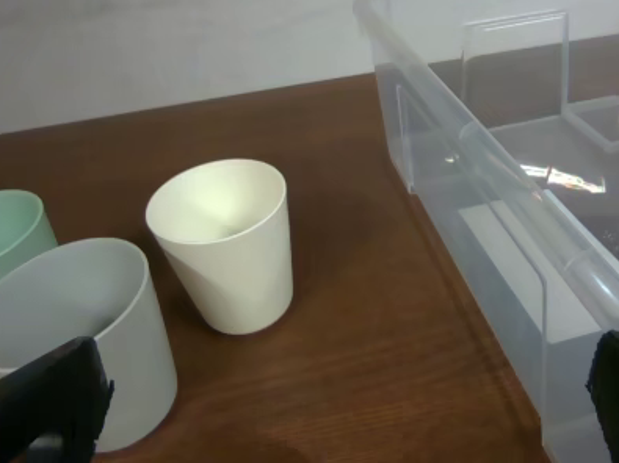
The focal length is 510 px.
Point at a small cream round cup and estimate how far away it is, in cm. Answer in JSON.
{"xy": [218, 221], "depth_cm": 32.1}
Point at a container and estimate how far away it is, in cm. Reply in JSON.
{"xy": [615, 86], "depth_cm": 48.1}
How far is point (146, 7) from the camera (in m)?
0.533
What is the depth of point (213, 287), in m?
0.266
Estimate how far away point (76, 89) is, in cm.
56.6
